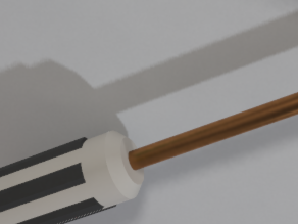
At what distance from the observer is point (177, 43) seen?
0.128 meters

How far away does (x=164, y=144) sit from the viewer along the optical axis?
13.0cm

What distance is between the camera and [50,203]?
0.439 feet

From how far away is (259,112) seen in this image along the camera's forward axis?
0.121m
